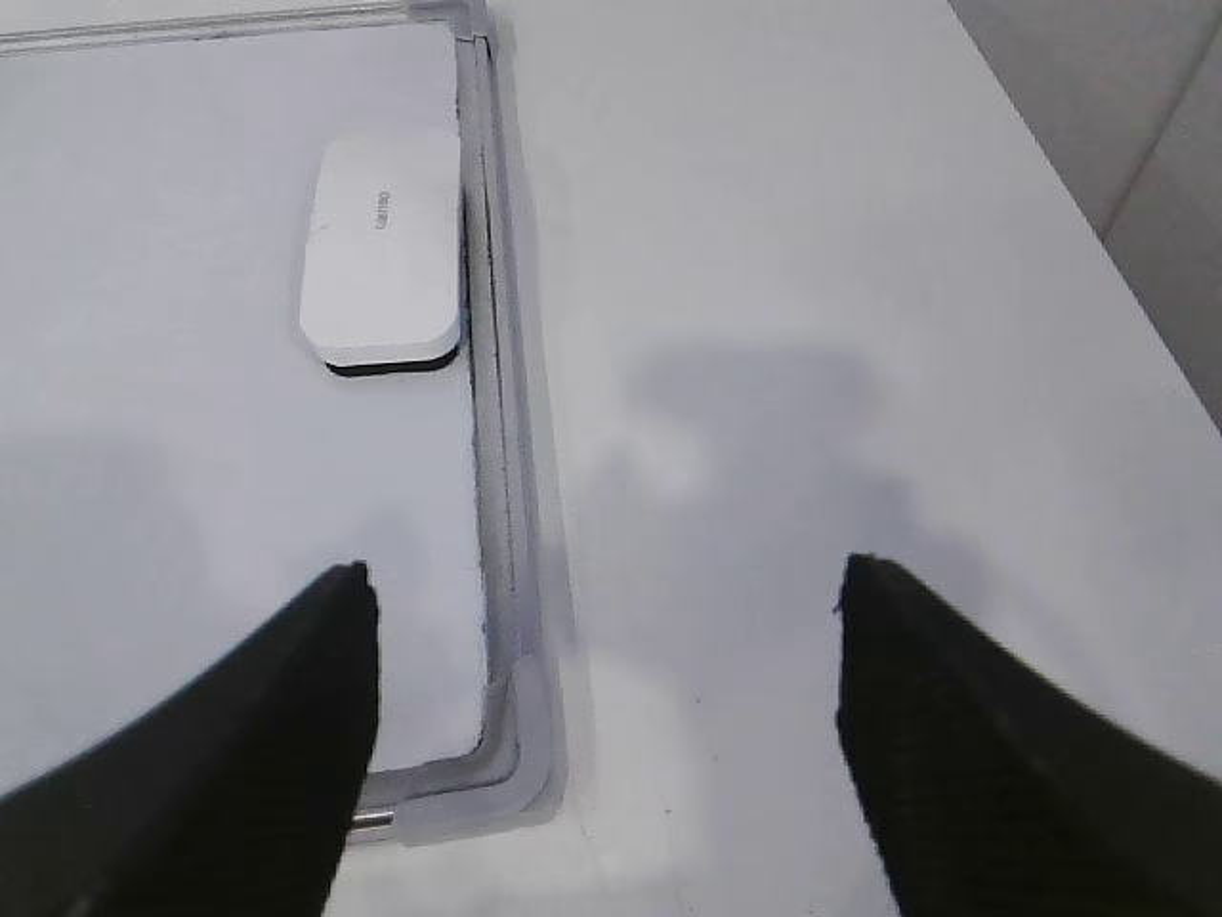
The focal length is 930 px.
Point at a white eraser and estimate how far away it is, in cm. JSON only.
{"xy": [379, 285], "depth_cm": 37.2}
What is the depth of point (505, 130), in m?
0.495
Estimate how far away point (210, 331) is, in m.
0.404
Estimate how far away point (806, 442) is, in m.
0.375
